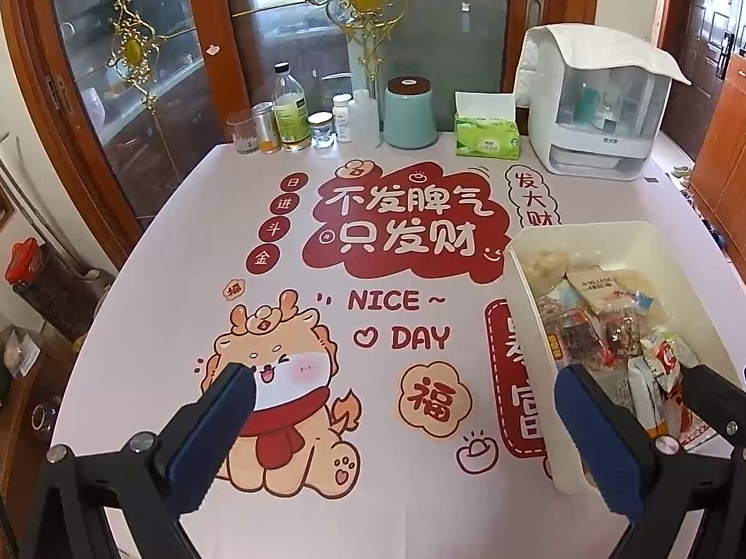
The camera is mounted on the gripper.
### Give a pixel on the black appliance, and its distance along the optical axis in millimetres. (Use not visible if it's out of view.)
not visible

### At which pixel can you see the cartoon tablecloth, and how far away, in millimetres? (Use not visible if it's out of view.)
column 345, row 314, 450 mm

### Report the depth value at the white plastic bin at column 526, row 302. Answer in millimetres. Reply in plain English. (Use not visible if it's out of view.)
Estimated at 362 mm.

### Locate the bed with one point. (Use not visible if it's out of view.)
not visible

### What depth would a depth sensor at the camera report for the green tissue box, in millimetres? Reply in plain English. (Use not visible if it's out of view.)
That's 654 mm.

